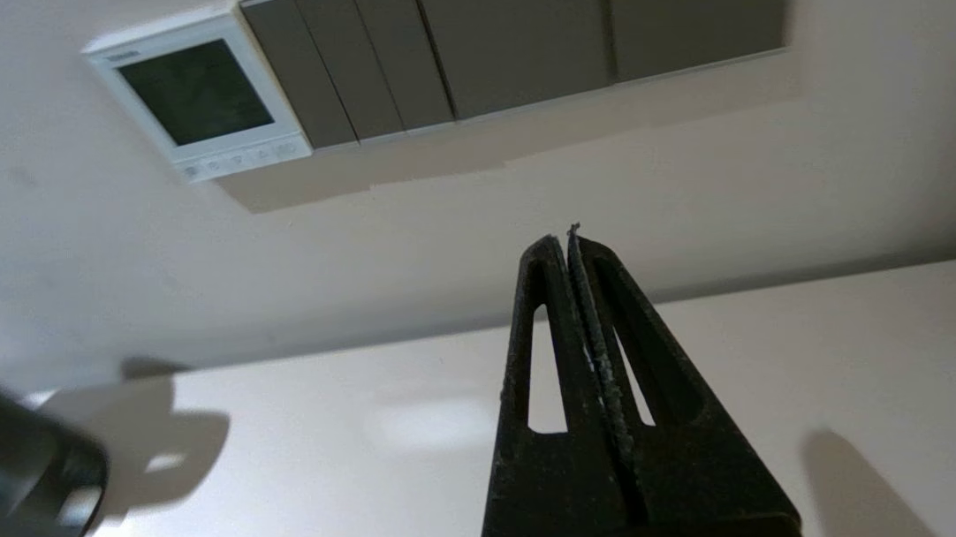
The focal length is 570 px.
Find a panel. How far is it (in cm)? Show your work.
Position in the image: (195, 94)
Opposite edges: (159, 25), (235, 172)
Apparent size = sqrt((235 - 159)**2 + (172 - 25)**2) = 165 px
Real size ~ 8.7 cm
Distance = focal length * real size / apparent size = 570 * 8.7 / 165 = 30.1 cm
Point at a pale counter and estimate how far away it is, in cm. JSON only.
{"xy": [806, 384], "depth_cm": 35.5}
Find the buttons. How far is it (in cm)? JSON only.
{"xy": [241, 160], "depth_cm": 34.0}
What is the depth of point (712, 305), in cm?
41.2
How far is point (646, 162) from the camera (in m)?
0.352
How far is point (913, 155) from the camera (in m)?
0.342
